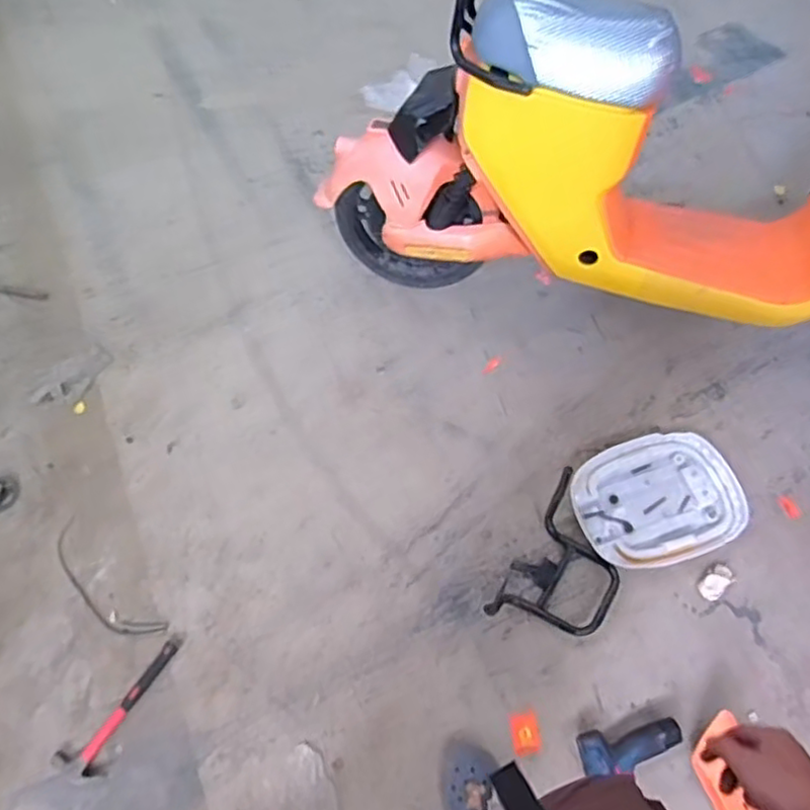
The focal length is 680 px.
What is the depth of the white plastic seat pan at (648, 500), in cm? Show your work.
Endpoints: (579, 527), (735, 475)
Physical size: about 35.7 cm
Apparent size = sqrt((735 - 579)^2 + (527 - 475)^2) = 164 px
Distance from the camera = focal length * physical size / apparent size = 680 * 35.7 / 164 = 148.0 cm
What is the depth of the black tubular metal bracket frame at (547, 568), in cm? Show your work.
Endpoints: (571, 467), (486, 615)
Physical size: about 33.9 cm
Apparent size = sqrt((571 - 486)^2 + (615 - 467)^2) = 171 px
Distance from the camera = focal length * physical size / apparent size = 680 * 33.9 / 171 = 134.8 cm
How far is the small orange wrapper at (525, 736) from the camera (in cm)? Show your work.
Endpoints: (521, 712), (530, 755)
Physical size: about 8.3 cm
Apparent size = sqrt((530 - 521)^2 + (755 - 712)^2) = 44 px
Distance from the camera = focal length * physical size / apparent size = 680 * 8.3 / 44 = 128.3 cm
